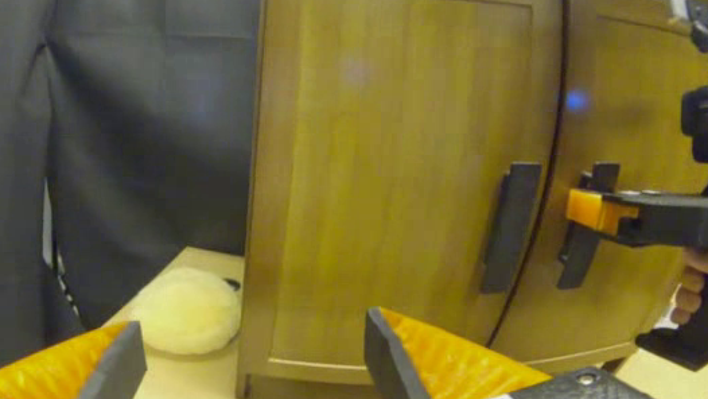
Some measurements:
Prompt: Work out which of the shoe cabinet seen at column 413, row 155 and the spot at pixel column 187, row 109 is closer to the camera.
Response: The closer one is the shoe cabinet seen at column 413, row 155.

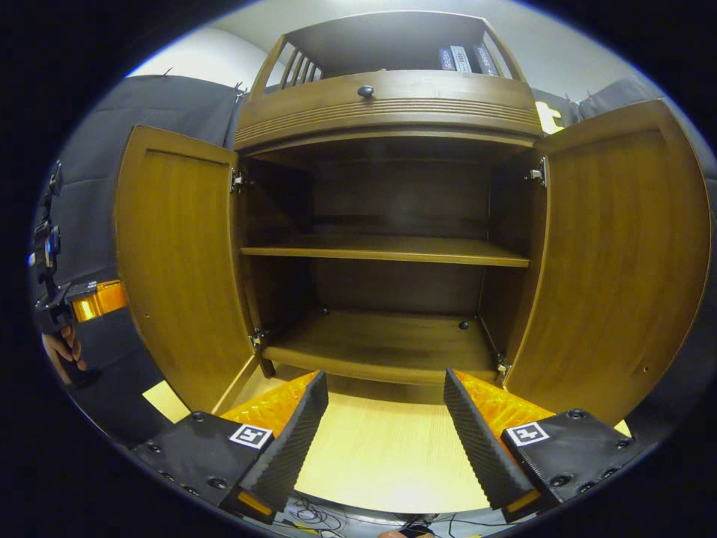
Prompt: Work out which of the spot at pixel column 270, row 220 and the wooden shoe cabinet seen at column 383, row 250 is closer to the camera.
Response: The closer one is the wooden shoe cabinet seen at column 383, row 250.

